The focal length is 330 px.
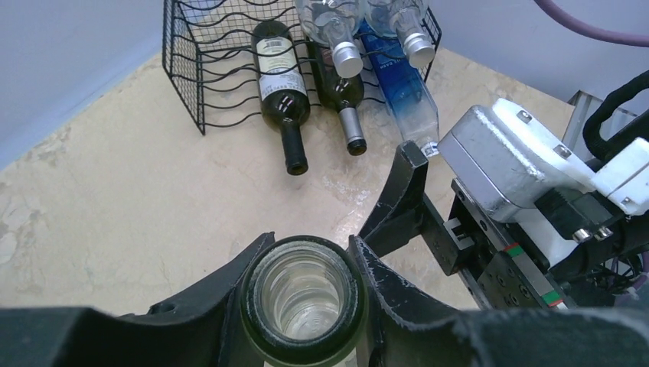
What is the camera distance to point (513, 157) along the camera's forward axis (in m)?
0.113

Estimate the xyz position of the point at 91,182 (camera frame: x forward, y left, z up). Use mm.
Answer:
(489, 358, 6)

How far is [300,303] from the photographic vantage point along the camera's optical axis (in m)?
0.099

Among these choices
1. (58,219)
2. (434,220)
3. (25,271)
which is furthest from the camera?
(58,219)

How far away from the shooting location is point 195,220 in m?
0.467

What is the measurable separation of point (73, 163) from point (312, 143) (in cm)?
37.2

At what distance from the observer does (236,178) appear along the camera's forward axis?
49.9 centimetres

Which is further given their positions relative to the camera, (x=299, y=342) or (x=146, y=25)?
(x=146, y=25)

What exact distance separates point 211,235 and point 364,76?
0.378 meters

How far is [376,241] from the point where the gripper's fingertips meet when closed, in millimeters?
96

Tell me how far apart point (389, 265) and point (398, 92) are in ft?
0.828

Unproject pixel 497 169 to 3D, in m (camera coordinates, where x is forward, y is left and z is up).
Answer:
(0.117, -0.060, 0.006)

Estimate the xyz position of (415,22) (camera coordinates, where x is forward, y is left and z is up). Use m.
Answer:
(0.422, -0.111, 0.212)

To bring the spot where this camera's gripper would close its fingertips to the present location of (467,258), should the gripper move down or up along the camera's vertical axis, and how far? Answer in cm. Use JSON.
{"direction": "down", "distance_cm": 2.1}

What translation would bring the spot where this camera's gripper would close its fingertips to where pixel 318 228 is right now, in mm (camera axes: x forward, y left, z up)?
(318, 8, -35)

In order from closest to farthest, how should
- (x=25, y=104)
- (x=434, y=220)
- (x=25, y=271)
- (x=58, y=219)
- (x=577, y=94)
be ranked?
1. (x=434, y=220)
2. (x=25, y=271)
3. (x=58, y=219)
4. (x=25, y=104)
5. (x=577, y=94)

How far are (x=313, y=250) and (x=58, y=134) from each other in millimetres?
618

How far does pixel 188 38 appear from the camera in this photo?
0.616 m

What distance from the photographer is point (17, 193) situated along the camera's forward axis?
476mm

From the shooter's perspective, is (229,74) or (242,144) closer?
(242,144)

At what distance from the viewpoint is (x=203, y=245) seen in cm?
45.0

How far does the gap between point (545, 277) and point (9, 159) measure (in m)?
0.694

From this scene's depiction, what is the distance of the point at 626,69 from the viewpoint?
20.60 inches

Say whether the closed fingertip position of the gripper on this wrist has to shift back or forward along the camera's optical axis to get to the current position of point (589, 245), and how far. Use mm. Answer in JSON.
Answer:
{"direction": "forward", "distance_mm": 23}

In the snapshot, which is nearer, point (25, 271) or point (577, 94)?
point (25, 271)

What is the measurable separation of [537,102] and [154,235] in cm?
67.0

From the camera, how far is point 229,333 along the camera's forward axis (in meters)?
0.073
